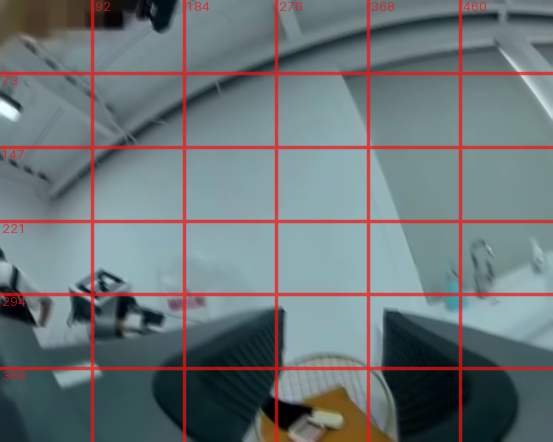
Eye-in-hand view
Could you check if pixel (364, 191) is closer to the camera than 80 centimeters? no
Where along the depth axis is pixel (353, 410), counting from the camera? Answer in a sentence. Relative to the camera, pixel (353, 410) sits at a depth of 68.3 centimeters.
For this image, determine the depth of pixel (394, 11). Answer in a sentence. Looking through the camera, pixel (394, 11) is about 105.4 centimeters away.
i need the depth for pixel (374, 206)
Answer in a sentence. In this image, the depth of pixel (374, 206) is roughly 102.2 centimeters.
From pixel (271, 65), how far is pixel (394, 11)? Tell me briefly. Straight-line distance, pixel (271, 65) to pixel (394, 11): 105.4 centimeters.
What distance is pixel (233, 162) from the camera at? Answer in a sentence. In this image, the depth of pixel (233, 162) is roughly 144.9 centimeters.
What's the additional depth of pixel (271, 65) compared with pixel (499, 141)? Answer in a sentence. Pixel (271, 65) is farther from the camera than pixel (499, 141) by 69.3 centimeters.
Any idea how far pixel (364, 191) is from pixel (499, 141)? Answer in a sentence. Between pixel (364, 191) and pixel (499, 141), the distance is 102.9 centimeters.
